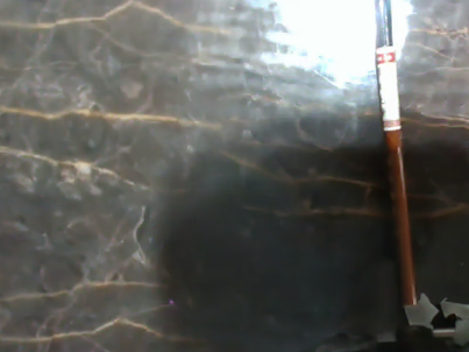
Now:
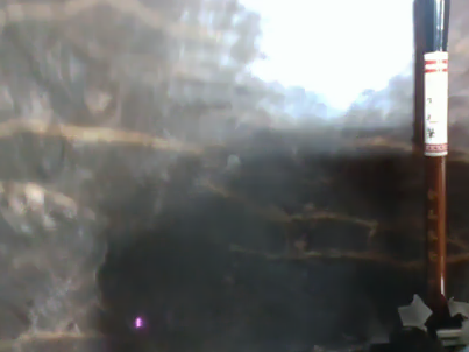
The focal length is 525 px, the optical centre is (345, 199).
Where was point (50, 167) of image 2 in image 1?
[95, 144]
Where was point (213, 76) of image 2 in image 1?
[226, 64]
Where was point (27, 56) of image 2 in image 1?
[74, 53]
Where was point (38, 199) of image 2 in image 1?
[86, 172]
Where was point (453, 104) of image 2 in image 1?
[431, 79]
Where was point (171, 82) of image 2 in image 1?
[192, 71]
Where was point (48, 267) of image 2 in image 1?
[97, 230]
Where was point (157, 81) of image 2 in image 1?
[180, 70]
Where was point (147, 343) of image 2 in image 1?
[180, 292]
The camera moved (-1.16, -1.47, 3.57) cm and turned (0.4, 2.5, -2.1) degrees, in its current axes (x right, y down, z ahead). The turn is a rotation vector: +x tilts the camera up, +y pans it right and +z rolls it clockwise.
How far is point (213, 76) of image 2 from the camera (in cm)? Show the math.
Match in image 1: (226, 64)
Lens distortion: small
Without the rotation = (226, 64) rotated by (-0.4, -2.5, 2.1) degrees = (207, 62)
Parallax in y = 62 - 76 = -14 px
Pixels from centre = 62 - 199 = -137 px
Depth = (focal length × move down - pixels from centre × move ahead) / parallax = (525 × (-1.47) - (-137) × 3.57) / (-14) = (-771.75 - (-489.09)) / (-14) = -282.66 / (-14) = 20.2 cm
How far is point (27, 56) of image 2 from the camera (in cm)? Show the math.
Match in image 1: (74, 53)
Lens distortion: small
Without the rotation = (74, 53) rotated by (-0.4, -2.5, 2.1) degrees = (51, 43)
Parallax in x = 51 - 27 = 24 px
Pixels from centre = 51 - 345 = -294 px
Depth = (focal length × move right - pixels from centre × move ahead) / parallax = (525 × (-1.16) - (-294) × 3.57) / 24 = (-609 - (-1049.58)) / 24 = 440.58 / 24 = 18.4 cm
